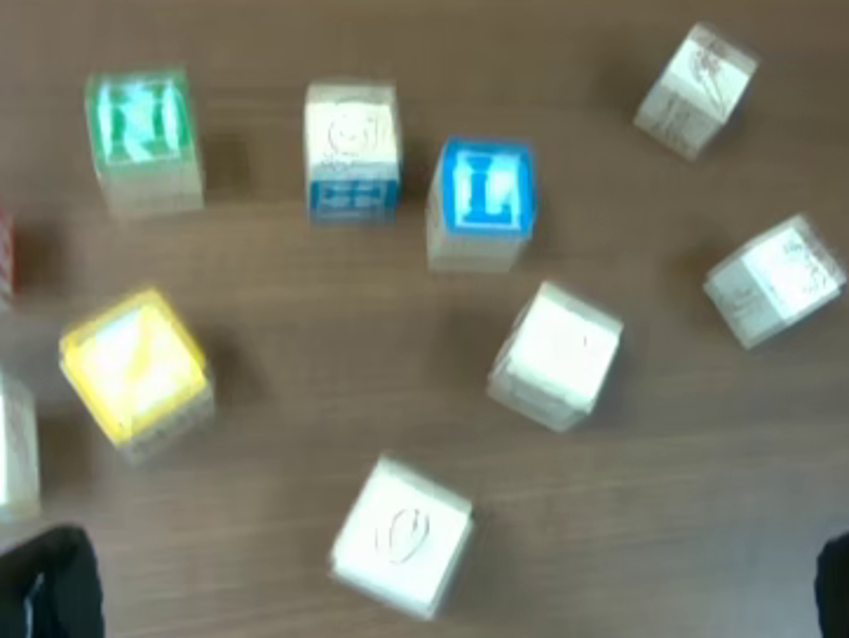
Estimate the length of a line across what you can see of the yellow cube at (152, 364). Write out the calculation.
Physical span ~ 3.2 cm
Edge pixels: (90, 407), (193, 338)
Span in pixels = sqrt((193 - 90)**2 + (407 - 338)**2) = 124 px
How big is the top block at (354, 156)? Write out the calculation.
Physical span ~ 4.7 cm
Edge pixels: (354, 83), (354, 219)
Span in pixels = 219 - 83 = 136 px
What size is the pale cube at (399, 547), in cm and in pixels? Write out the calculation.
Physical span ~ 3.4 cm
Edge pixels: (375, 597), (433, 482)
Span in pixels = sqrt((433 - 375)**2 + (597 - 482)**2) = 129 px
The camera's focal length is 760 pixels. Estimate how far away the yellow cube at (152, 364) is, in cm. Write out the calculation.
Depth = focal length * physical span / span in pixels = 760 * 3.2 / 124 = 19.6 cm
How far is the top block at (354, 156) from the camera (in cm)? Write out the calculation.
Depth = focal length * physical span / span in pixels = 760 * 4.7 / 136 = 26.3 cm
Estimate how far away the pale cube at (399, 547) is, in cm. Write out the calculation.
Depth = focal length * physical span / span in pixels = 760 * 3.4 / 129 = 20.0 cm
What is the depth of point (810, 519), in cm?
27.0
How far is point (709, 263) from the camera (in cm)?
30.2
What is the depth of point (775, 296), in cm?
27.0
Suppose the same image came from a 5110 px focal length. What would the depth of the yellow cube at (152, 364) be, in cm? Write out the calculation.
Depth = focal length * physical span / span in pixels = 5110 * 3.2 / 124 = 131.9 cm
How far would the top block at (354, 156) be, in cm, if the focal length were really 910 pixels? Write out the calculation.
Depth = focal length * physical span / span in pixels = 910 * 4.7 / 136 = 31.4 cm
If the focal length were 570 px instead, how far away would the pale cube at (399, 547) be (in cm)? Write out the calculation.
Depth = focal length * physical span / span in pixels = 570 * 3.4 / 129 = 15.0 cm
